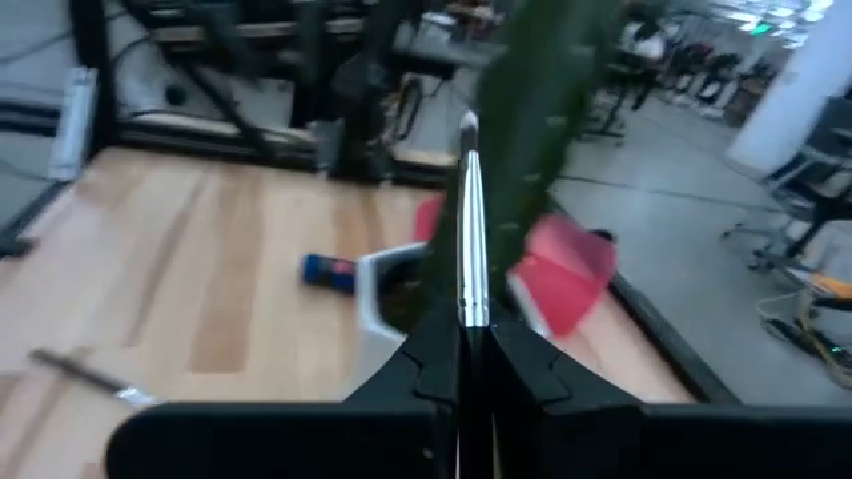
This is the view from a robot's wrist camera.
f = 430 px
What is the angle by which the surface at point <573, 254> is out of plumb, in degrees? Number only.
11

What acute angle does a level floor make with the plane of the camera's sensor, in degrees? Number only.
58

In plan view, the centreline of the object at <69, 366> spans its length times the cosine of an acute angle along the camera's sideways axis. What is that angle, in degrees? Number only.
16

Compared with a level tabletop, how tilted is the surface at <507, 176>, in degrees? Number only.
83

